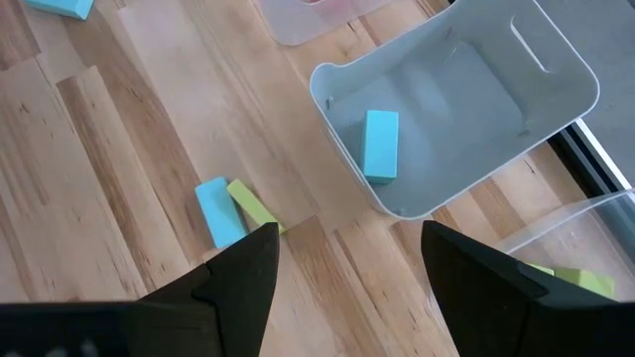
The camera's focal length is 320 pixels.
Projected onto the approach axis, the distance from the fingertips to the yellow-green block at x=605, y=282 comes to 121 millimeters.
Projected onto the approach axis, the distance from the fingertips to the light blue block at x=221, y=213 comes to 168 millimeters.
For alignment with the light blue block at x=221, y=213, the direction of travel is left.
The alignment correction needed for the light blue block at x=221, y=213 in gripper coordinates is 104 millimeters to the left and 77 millimeters down.
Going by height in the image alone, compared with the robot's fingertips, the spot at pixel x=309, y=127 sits higher.
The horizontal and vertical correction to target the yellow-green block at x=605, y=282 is 222 millimeters to the right and 116 millimeters down.
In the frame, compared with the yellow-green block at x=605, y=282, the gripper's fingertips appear higher.
